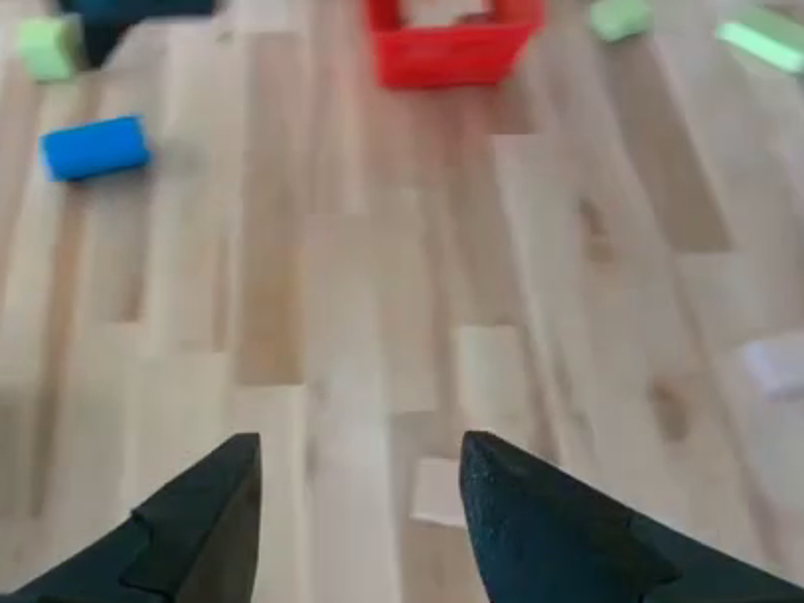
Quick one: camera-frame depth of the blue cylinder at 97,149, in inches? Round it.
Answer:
approx. 16 in
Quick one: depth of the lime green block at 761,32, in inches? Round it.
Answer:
approx. 18 in
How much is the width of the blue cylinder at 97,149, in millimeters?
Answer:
approx. 30 mm
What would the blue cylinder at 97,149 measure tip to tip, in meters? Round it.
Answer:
approx. 0.06 m
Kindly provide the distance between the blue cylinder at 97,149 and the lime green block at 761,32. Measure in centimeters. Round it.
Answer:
approx. 47 cm
